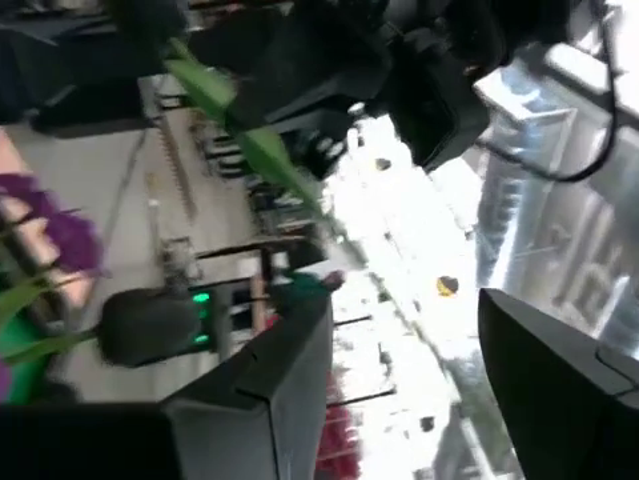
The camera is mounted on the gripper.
Need the farther of the surface at (76, 120) and the green stem at (270, 154) from the camera.
=> The surface at (76, 120) is more distant.
How long would a straight line from the surface at (76, 120) to the green stem at (270, 154) be?
=> Approximately 2.49 m.
What's the depth of the surface at (494, 359) in this frame?
=> 0.09 m.
What is the direct line distance between the surface at (81, 95) and the surface at (184, 251)?
=> It's about 2.03 m.
